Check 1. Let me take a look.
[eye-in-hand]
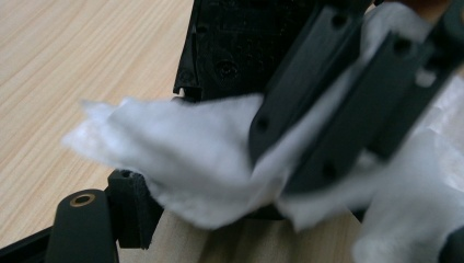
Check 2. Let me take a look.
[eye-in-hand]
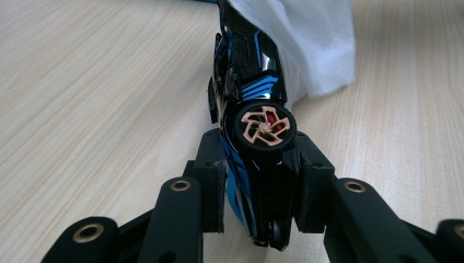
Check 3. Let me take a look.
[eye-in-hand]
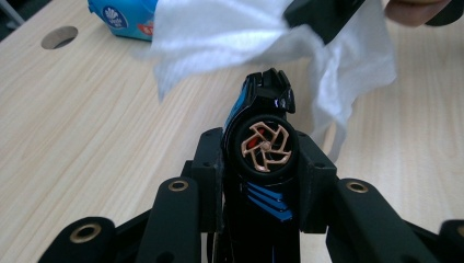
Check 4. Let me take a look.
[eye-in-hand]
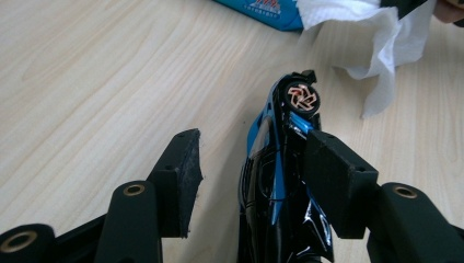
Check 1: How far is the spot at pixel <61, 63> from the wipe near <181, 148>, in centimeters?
Approximately 16.1 cm
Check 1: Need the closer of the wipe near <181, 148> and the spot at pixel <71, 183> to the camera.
The wipe near <181, 148>
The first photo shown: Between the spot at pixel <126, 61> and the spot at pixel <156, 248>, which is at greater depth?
The spot at pixel <126, 61>
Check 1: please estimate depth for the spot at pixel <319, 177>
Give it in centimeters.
Approximately 5.3 cm
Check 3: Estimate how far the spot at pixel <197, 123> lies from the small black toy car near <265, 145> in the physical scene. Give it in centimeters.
Approximately 13.7 cm
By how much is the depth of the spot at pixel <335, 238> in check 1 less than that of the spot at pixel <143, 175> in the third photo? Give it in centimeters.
10.3 cm
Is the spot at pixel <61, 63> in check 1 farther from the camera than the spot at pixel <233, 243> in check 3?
Yes
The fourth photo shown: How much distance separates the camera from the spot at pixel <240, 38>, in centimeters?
Approximately 23.8 cm
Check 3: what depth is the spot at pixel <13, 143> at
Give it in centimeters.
Approximately 23.3 cm
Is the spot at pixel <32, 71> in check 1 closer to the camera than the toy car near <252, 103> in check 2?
No
